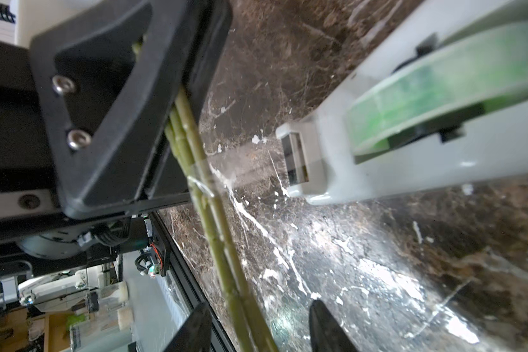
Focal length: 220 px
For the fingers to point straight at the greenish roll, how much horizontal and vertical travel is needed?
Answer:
5.8 cm to the right, then 9.0 cm up.
